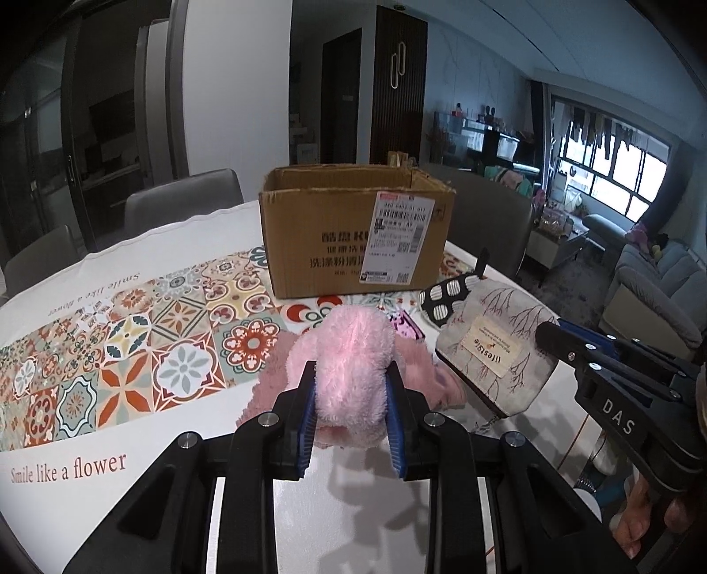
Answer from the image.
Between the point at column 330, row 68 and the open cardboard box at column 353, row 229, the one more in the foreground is the open cardboard box at column 353, row 229.
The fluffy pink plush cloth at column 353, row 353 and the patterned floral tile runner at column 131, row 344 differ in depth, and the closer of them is the fluffy pink plush cloth.
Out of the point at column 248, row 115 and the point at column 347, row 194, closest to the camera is the point at column 347, row 194.
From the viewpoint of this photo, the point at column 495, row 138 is 2842 mm away.
